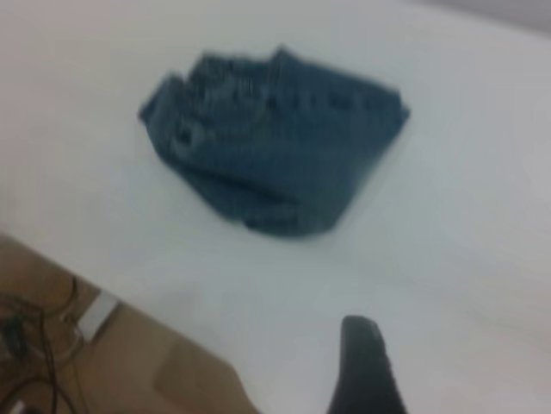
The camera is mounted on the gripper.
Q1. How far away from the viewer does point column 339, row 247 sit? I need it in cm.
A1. about 55.0 centimetres

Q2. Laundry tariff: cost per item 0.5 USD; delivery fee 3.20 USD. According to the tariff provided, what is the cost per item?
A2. The cost per item is 0.5 USD.

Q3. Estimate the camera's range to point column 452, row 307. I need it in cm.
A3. about 50.1 centimetres

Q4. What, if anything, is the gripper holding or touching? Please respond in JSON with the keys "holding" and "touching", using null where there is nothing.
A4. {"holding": null, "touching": null}

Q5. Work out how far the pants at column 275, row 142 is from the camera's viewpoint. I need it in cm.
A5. about 61.3 centimetres

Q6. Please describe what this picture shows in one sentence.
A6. A crumpled piece of dark blue fabric, resembling denim, lies on a white surface, with a dark gripper finger at the bottom edge and cables on a brown floor at the lower left.

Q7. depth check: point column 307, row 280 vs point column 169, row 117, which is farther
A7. point column 169, row 117

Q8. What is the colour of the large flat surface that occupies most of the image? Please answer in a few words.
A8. White or pale grey

